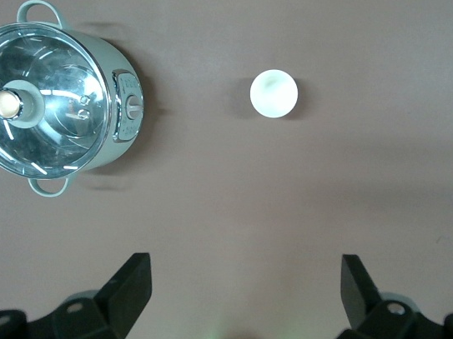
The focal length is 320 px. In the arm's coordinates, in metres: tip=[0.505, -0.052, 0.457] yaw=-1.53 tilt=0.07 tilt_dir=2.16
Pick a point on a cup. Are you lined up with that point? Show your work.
Cup: pixel (274, 93)
Spot straight below the gripper: (275, 152)
Error right in the picture ≈ 0.001 m
Error up in the picture ≈ 0.108 m
Picture right, in the arm's axes = (cos(yaw), sin(yaw)) = (cos(-1.53), sin(-1.53)) = (0.041, -0.999)
Picture up, in the arm's axes = (-sin(yaw), cos(yaw)) = (0.999, 0.041)
Move = error right * picture right + error up * picture up = 0.001 * (0.041, -0.999) + 0.108 * (0.999, 0.041) = (0.108, 0.003) m
Target = tip + move = (0.505, -0.052) + (0.108, 0.003) = (0.613, -0.049) m
Length of the move = sqrt(0.108^2 + 0.003^2) = 0.108 m
Lined up (within 0.02 m)? 0.108 >= 0.02, so no
